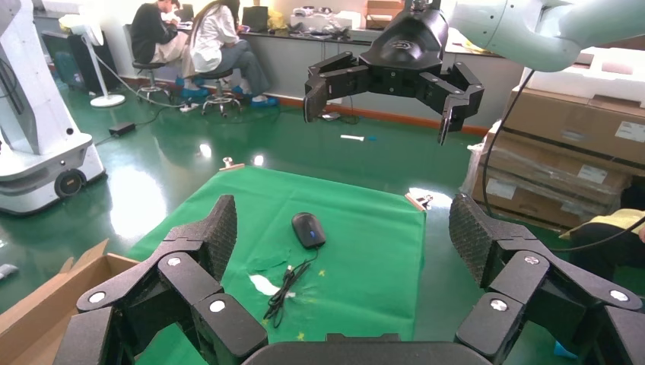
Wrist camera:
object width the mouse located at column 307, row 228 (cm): 6
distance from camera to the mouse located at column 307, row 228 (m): 0.72
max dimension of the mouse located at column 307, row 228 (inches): 3
